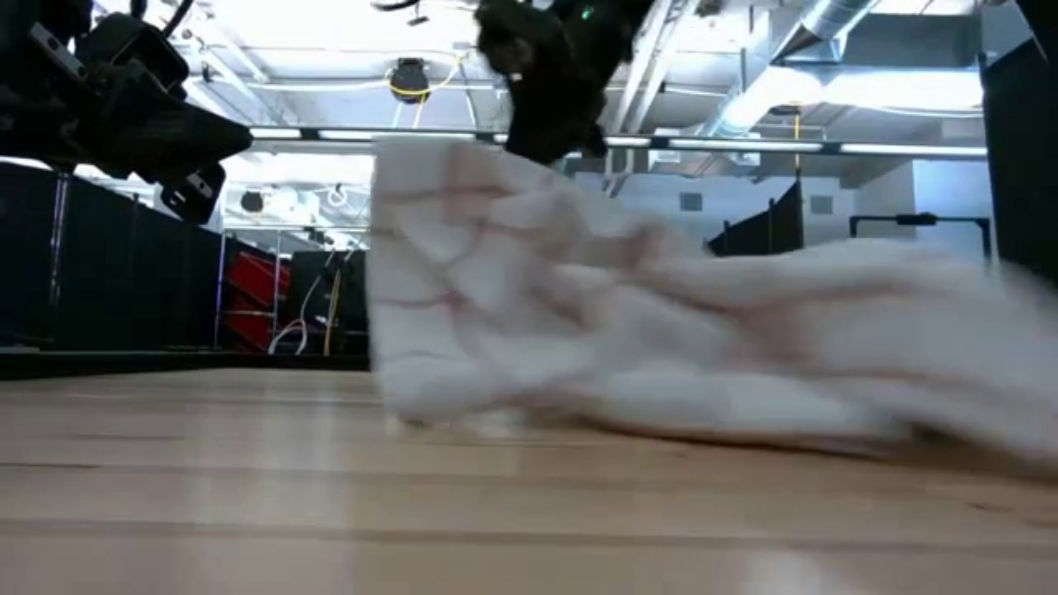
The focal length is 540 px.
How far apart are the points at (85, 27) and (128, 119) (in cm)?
5.4
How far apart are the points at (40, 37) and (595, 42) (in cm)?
33.6
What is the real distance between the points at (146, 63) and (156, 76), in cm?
1.2
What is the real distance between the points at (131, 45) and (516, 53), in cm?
27.3
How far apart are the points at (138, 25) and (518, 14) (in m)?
0.270
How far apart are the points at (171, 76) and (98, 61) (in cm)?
5.7
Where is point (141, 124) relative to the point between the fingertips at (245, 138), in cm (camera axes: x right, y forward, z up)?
-6.2, -1.2, 0.5
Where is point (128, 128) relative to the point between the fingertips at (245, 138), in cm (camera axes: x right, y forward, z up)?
-6.3, -2.3, -0.1
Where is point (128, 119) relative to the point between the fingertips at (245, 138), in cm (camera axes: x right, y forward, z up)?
-6.5, -2.1, 0.6
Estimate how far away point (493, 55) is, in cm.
44.1
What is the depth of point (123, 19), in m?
0.379
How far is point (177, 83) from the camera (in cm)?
41.7
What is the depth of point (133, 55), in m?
0.380
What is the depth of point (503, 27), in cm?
33.8
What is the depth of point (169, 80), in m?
0.411
